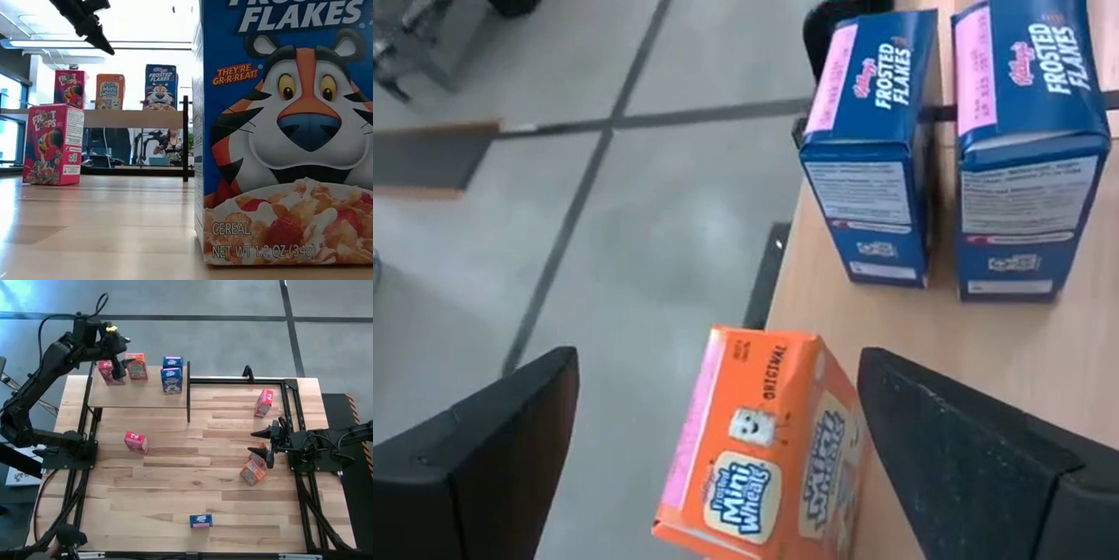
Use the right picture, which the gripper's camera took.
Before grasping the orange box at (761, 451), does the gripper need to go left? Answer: no
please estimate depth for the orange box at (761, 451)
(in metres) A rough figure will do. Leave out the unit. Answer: 0.15
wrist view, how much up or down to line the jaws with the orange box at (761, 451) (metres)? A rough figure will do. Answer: down 0.04
